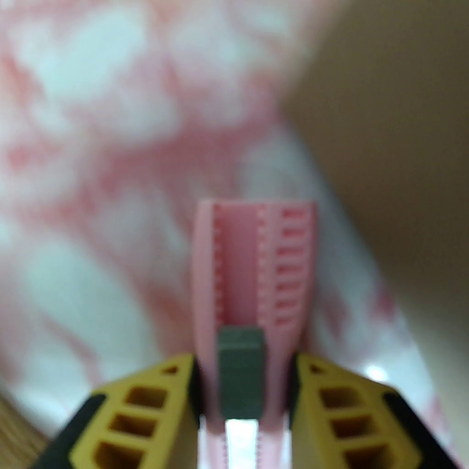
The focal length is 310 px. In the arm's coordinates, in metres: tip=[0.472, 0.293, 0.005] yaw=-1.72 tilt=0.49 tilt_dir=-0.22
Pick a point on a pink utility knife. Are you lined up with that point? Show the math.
Pink utility knife: pixel (254, 275)
Where the gripper would land: (252, 371)
Error right in the image ≈ 0.000 m
Error up in the image ≈ 0.033 m
Image right, in the arm's axes = (cos(yaw), sin(yaw)) = (cos(-1.72), sin(-1.72)) = (-0.149, -0.989)
Image up, in the arm's axes = (-sin(yaw), cos(yaw)) = (0.989, -0.149)
Move = error right × image right + error up × image up = 0.000 × (-0.149, -0.989) + 0.033 × (0.989, -0.149) = (0.033, -0.005) m
Goal = tip + move = (0.472, 0.293) + (0.033, -0.005) = (0.505, 0.288) m
Length of the move = √(0.033² + (-0.005)²) = 0.033 m
Lined up (within 0.02 m)? 0.033 ≥ 0.02, so no
